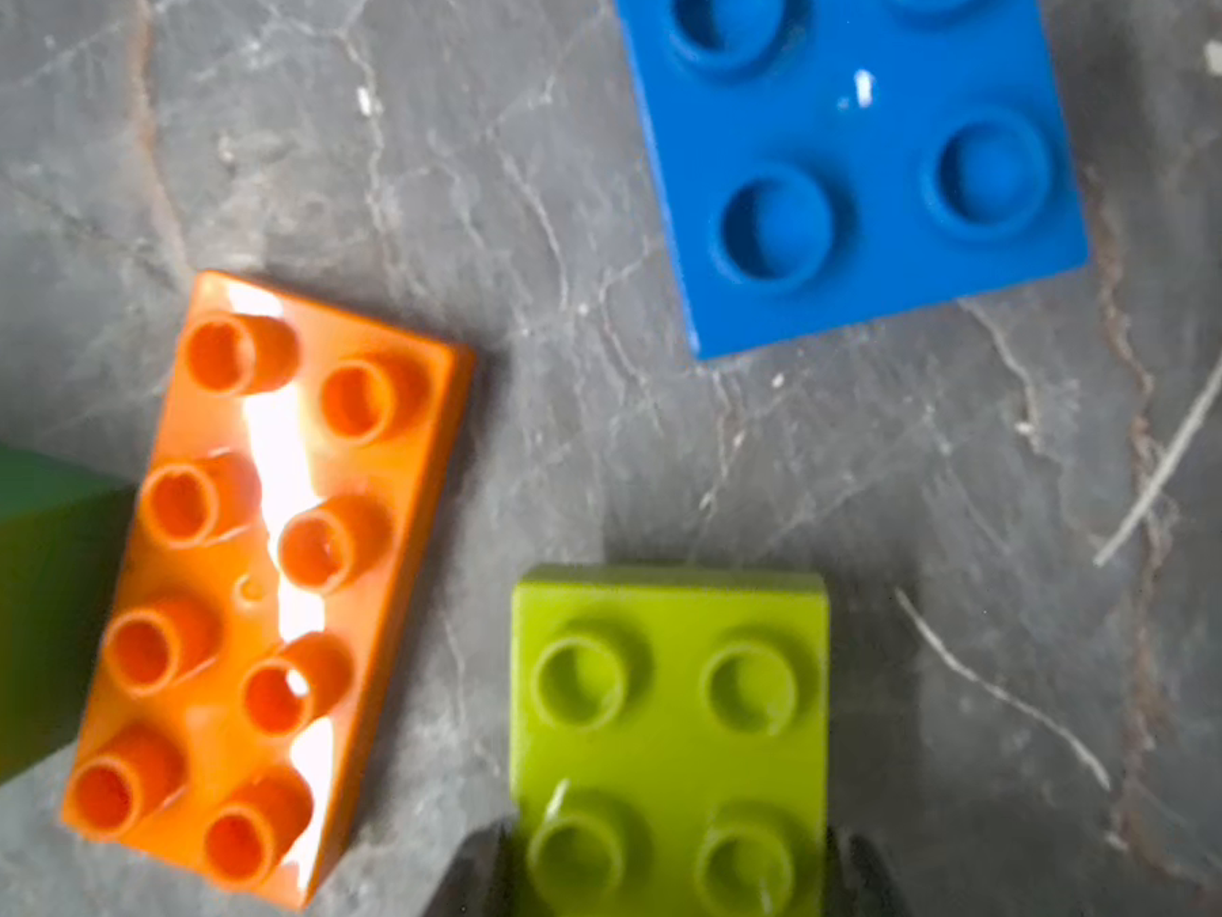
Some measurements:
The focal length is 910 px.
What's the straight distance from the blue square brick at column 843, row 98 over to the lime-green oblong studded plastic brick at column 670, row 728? 5.5cm.
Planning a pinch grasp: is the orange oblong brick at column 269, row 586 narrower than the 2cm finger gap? No.
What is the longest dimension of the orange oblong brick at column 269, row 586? 6.3cm.
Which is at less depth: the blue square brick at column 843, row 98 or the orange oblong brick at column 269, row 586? The blue square brick.
